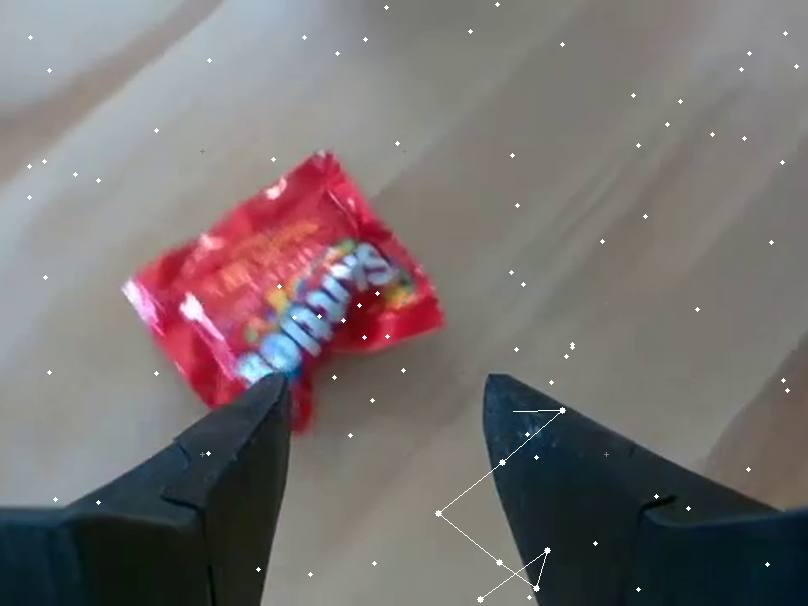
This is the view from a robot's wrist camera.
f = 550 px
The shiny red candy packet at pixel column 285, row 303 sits 6 centimeters from the gripper's fingertips.
